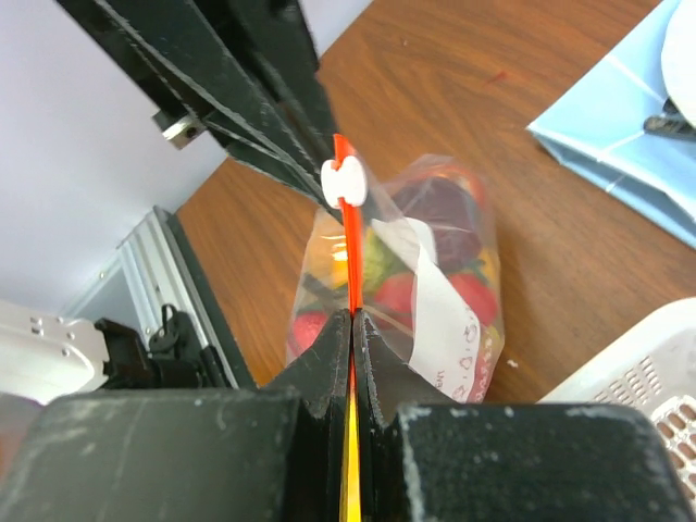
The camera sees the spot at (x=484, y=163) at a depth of 41.2 cm.
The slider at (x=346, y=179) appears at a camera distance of 13.9 cm.
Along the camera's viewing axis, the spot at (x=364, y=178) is 14.8 cm out.
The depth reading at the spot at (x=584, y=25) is 40.2 cm.
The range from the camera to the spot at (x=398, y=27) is 51.9 cm.
